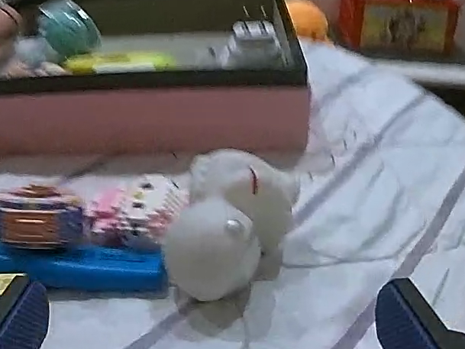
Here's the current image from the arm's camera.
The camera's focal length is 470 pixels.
Q: How far away from the viewer does the blue case at <85, 268> sit?
A: 20.8 cm
Q: Can the hand, opened 2 cm, get around the white plush at <211, 247>?
A: nope
Q: How far does the blue case at <85, 268> sit from the white plush at <211, 247>?
A: 6.3 cm
